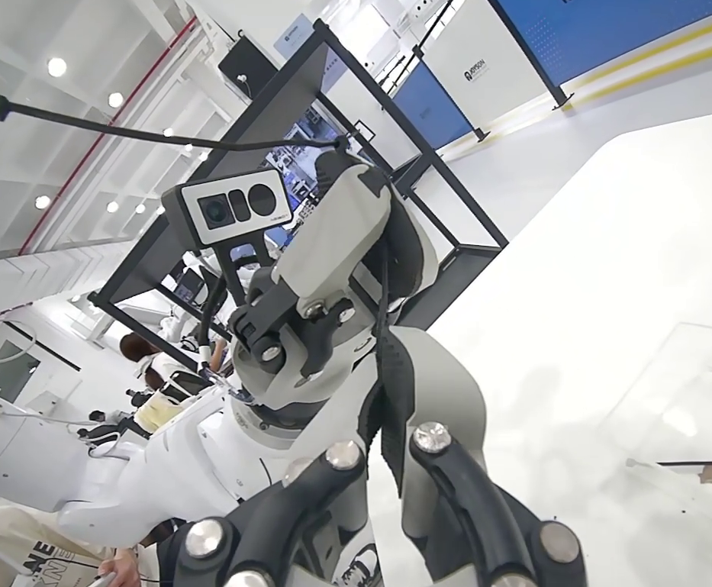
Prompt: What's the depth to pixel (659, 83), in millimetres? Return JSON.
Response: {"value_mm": 1839}

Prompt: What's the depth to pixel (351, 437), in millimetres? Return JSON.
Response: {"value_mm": 88}

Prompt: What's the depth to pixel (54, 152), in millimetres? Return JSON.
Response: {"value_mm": 3690}

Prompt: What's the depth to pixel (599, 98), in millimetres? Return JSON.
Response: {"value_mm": 2332}

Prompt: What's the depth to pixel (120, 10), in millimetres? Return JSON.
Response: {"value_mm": 3232}

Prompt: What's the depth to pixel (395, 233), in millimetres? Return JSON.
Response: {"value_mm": 131}

